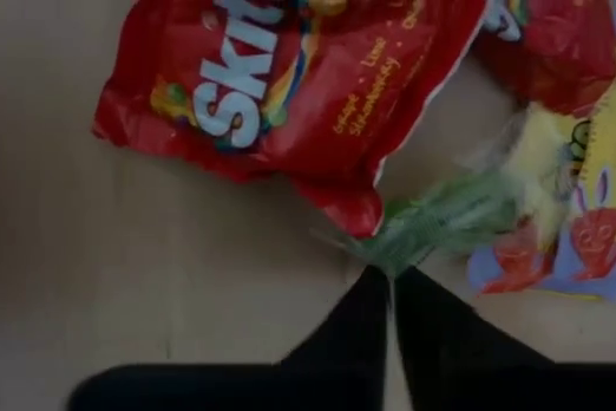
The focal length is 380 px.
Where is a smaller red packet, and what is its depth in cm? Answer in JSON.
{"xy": [544, 47], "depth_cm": 9.1}
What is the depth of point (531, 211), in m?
0.114
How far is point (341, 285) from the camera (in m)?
0.116
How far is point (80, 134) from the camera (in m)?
0.086
